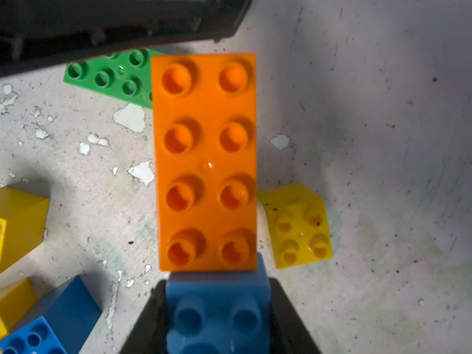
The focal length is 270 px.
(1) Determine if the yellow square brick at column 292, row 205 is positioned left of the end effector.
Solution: No.
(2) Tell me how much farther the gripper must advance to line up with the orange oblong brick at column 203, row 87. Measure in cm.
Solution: About 1.5 cm, forward only.
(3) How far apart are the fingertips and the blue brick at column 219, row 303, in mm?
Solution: 19 mm in a straight line.
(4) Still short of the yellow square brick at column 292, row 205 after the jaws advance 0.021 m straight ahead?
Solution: Yes.
